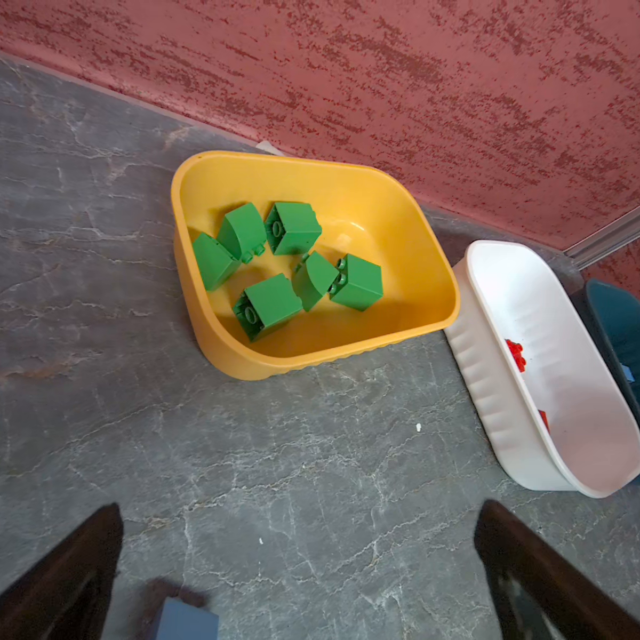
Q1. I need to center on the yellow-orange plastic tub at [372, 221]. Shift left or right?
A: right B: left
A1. A

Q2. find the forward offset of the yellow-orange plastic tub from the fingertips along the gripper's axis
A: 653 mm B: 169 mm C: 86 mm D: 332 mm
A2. D

